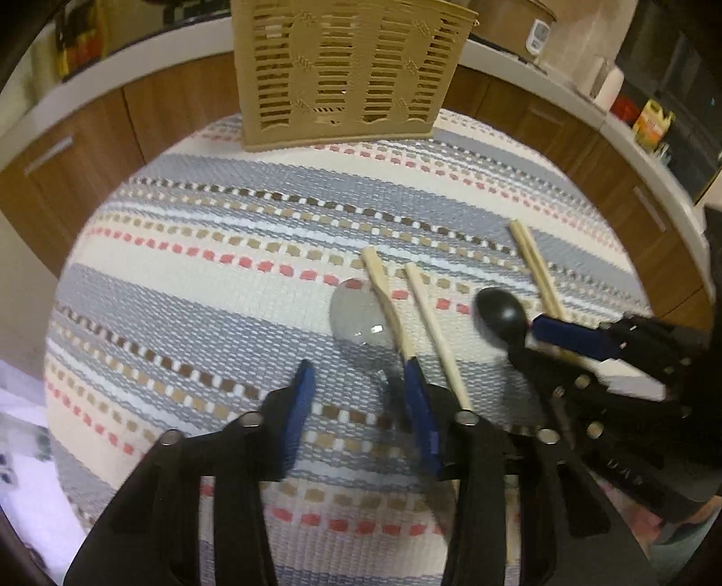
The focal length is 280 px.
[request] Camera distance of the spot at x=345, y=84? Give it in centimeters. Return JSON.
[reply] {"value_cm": 16.5}
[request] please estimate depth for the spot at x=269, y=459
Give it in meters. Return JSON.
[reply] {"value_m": 0.065}
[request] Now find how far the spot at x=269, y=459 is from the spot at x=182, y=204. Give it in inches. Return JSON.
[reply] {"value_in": 7.2}
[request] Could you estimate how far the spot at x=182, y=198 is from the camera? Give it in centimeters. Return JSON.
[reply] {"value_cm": 16.8}
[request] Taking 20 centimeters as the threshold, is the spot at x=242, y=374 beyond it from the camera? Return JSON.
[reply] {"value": false}
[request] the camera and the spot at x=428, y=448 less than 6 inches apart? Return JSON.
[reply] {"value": true}
